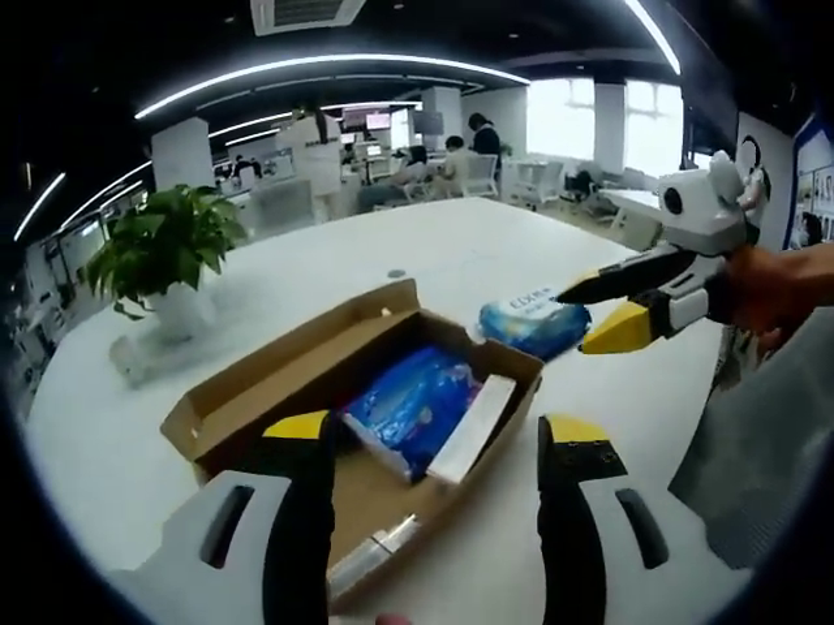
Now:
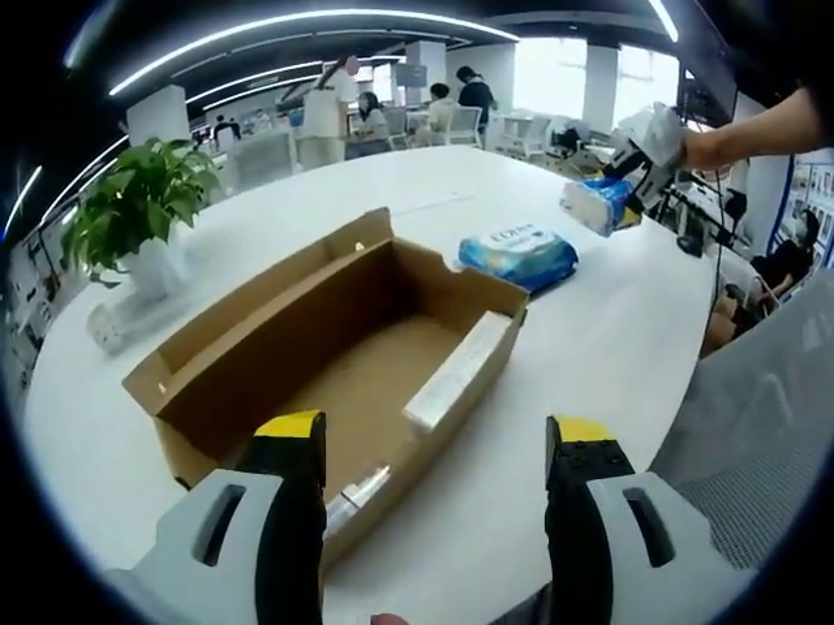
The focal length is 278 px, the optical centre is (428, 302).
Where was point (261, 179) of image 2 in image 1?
[283, 223]
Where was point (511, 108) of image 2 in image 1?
[525, 153]
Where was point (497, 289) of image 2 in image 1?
[515, 360]
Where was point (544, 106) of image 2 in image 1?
[556, 148]
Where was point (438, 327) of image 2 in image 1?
hidden
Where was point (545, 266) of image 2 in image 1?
[560, 328]
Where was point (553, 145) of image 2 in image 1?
[566, 189]
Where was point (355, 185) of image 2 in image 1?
[377, 241]
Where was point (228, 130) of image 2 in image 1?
[250, 169]
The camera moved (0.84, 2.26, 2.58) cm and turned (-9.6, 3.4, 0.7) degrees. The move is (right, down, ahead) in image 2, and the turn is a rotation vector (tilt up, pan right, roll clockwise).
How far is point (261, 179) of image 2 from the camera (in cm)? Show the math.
In image 1: (283, 223)
Lens distortion: too large to triangulate
Depth by eye ≈ 143.6 cm
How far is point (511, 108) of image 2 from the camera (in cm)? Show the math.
In image 1: (525, 153)
Lens distortion: too large to triangulate
Depth by eye ≈ 453.6 cm
